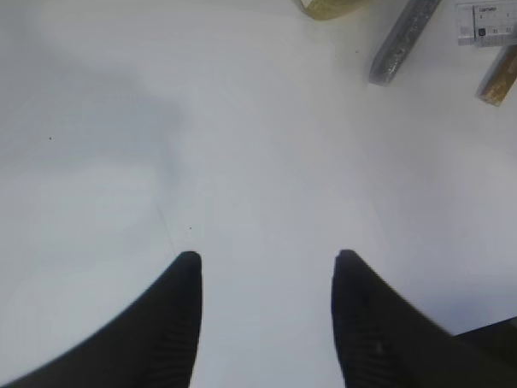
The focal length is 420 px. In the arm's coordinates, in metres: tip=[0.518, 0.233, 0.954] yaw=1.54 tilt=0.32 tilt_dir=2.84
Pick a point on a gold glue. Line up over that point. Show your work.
Gold glue: at (508, 71)
Where the gripper would land: (242, 196)
Error right in the image ≈ 0.194 m
Error up in the image ≈ 0.093 m
Image right, in the arm's axes = (cos(yaw), sin(yaw)) = (cos(1.54), sin(1.54)) = (0.031, 1.000)
Image up, in the arm's axes = (-sin(yaw), cos(yaw)) = (-1.000, 0.031)
Move = error right * image right + error up * image up = 0.194 * (0.031, 1.000) + 0.093 * (-1.000, 0.031) = (-0.087, 0.197) m
Goal = tip + move = (0.518, 0.233) + (-0.087, 0.197) = (0.431, 0.430) m
Length of the move = sqrt((-0.087)^2 + 0.197^2) = 0.215 m
Lined up before the move (within 0.02 m)? 0.215 >= 0.02, so no
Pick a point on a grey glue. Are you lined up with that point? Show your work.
Grey glue: at (414, 29)
Where the gripper would land: (242, 196)
Error right in the image ≈ 0.120 m
Error up in the image ≈ 0.121 m
Image right, in the arm's axes = (cos(yaw), sin(yaw)) = (cos(1.54), sin(1.54)) = (0.031, 1.000)
Image up, in the arm's axes = (-sin(yaw), cos(yaw)) = (-1.000, 0.031)
Move = error right * image right + error up * image up = 0.120 * (0.031, 1.000) + 0.121 * (-1.000, 0.031) = (-0.117, 0.124) m
Goal = tip + move = (0.518, 0.233) + (-0.117, 0.124) = (0.401, 0.357) m
Length of the move = sqrt((-0.117)^2 + 0.124^2) = 0.170 m
Lined up (within 0.02 m)? 0.170 >= 0.02, so no
